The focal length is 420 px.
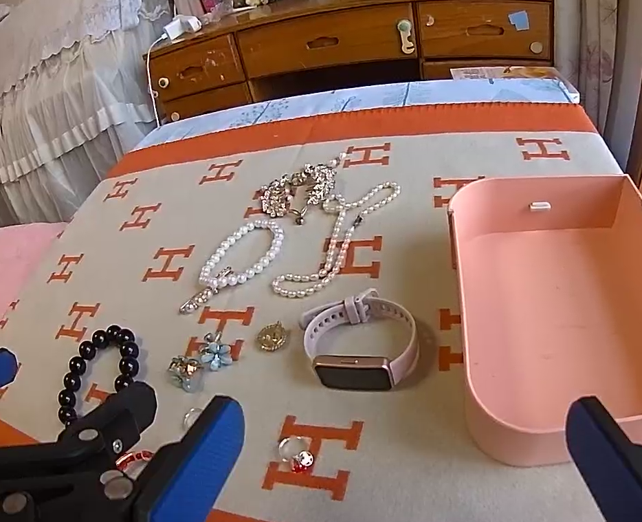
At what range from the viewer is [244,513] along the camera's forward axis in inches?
7.55

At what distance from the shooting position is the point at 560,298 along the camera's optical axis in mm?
232

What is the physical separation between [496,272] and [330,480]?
16.7cm

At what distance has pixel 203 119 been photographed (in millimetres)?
649

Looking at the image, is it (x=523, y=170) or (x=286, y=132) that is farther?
(x=286, y=132)

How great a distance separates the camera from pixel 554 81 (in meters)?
0.482

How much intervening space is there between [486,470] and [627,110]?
952mm

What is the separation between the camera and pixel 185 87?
119.4 cm

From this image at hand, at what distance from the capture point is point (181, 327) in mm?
306

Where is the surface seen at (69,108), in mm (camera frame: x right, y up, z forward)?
(-924, 537, 1234)

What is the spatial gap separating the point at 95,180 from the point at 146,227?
1242 mm

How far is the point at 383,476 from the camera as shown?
18.8 centimetres

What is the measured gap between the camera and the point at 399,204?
344 mm

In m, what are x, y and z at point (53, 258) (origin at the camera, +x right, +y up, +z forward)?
(-0.346, 0.007, 0.458)

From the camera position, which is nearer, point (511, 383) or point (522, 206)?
point (511, 383)

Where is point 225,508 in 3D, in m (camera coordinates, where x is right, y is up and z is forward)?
(-0.058, -0.131, 0.196)

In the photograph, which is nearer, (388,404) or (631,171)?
(388,404)

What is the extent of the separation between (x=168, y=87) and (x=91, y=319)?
3.548ft

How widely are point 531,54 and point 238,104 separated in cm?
84.5

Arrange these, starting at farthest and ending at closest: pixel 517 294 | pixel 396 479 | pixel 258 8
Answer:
pixel 258 8 > pixel 517 294 > pixel 396 479

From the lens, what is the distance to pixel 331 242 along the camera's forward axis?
32.3 cm

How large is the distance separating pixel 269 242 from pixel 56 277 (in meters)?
0.283

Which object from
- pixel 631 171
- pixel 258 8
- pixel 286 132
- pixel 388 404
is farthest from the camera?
pixel 258 8
